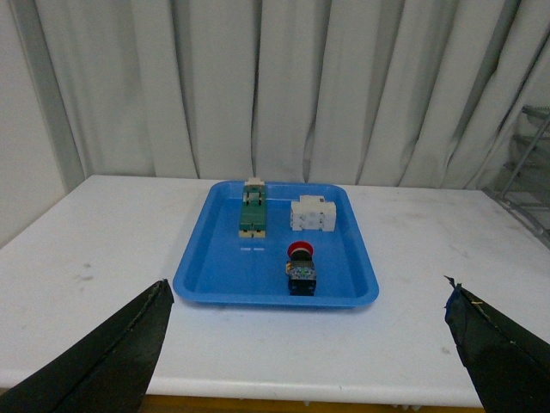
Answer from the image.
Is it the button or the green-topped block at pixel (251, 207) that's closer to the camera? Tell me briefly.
the button
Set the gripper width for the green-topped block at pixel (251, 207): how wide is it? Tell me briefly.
Just about 4.1 cm.
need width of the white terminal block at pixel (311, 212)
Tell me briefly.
My estimate is 7.5 cm.
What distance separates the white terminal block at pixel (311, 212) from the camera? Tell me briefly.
I'd estimate 57.6 cm.
